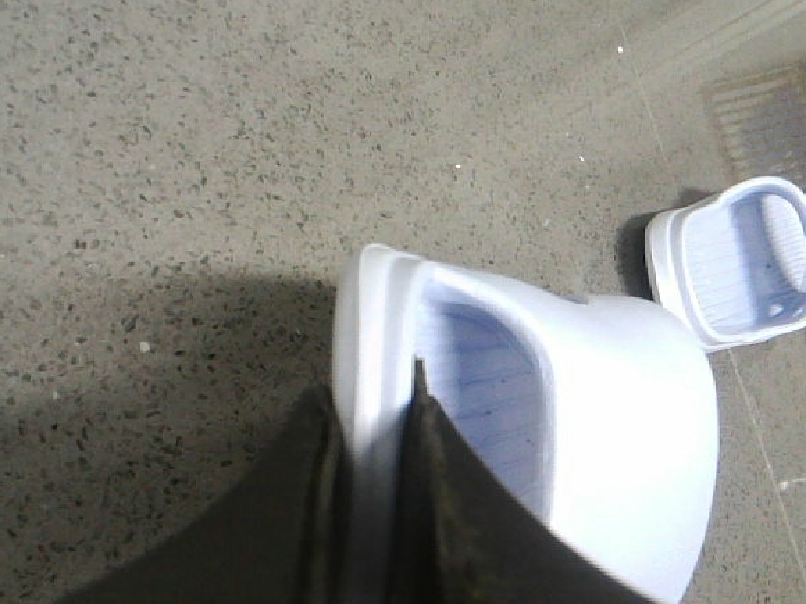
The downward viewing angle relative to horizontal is 45 deg.
